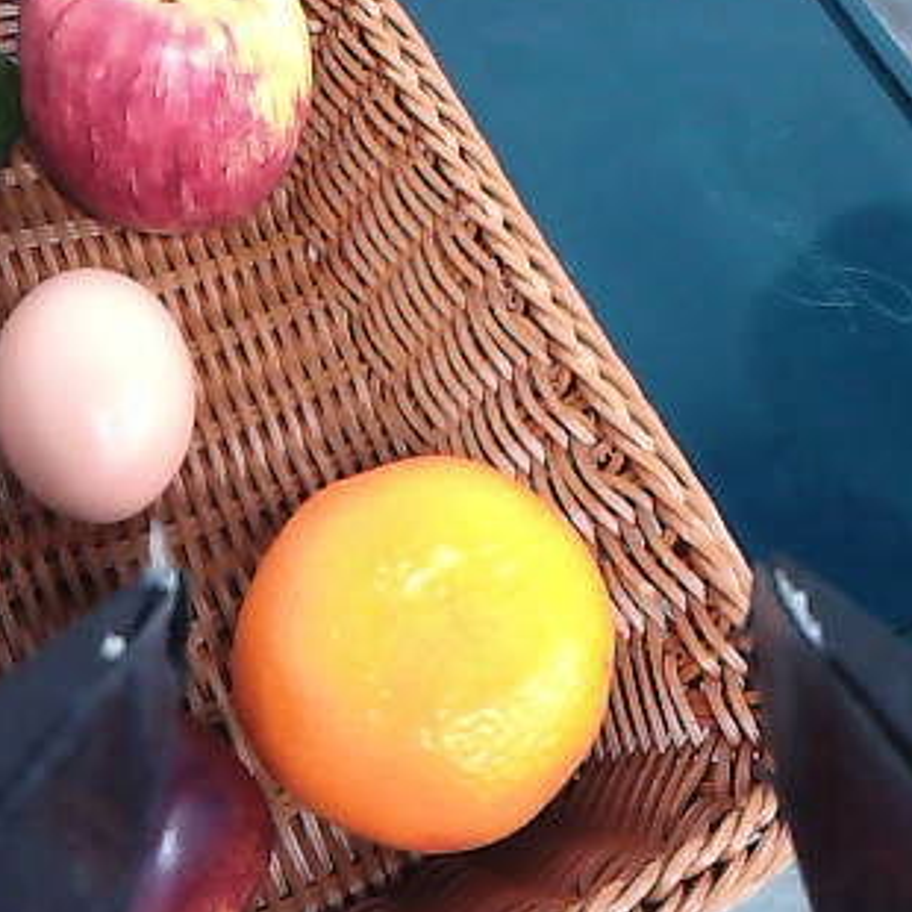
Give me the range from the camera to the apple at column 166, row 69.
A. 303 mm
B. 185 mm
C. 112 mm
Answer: A.
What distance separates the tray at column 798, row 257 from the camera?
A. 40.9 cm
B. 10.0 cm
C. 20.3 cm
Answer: A.
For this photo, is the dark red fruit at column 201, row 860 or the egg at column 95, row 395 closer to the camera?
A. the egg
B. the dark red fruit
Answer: B.
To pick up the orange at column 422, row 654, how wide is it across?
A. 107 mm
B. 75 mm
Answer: B.
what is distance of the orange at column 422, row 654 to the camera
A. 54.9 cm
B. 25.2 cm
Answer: B.
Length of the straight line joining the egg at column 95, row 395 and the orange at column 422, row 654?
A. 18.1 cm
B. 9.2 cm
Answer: B.
